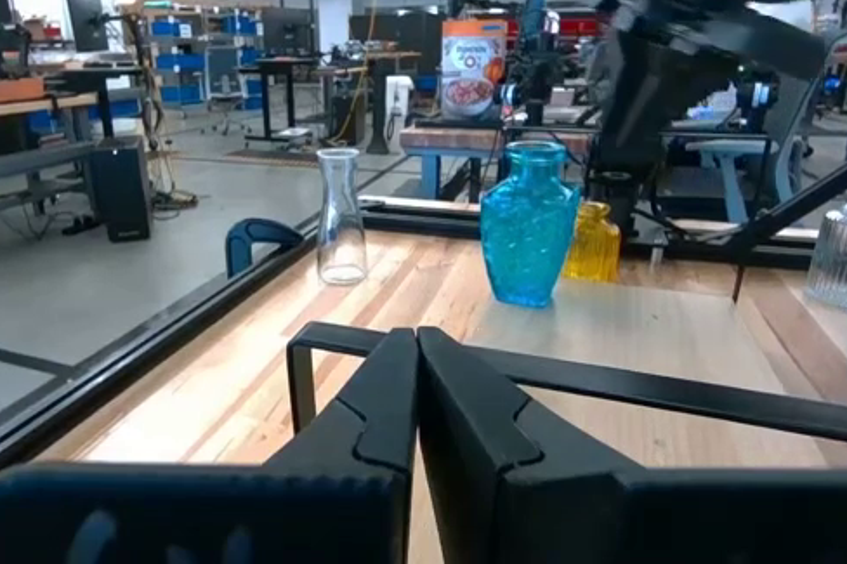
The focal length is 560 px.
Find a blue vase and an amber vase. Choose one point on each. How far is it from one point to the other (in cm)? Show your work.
Blue vase: pixel (530, 207), depth ≈ 43.1 cm
Amber vase: pixel (596, 245), depth ≈ 55.6 cm
Gap across the image ≈ 10.5 cm
Depth gap = 55.6 - 43.1 = 12.5 cm
Straight-line distance = √(gap across the image² + depth gap²) = √(10.5² + 12.5²) = 16.3 cm
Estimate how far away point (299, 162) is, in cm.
551.3
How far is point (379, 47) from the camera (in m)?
5.22
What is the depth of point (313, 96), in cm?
647.3
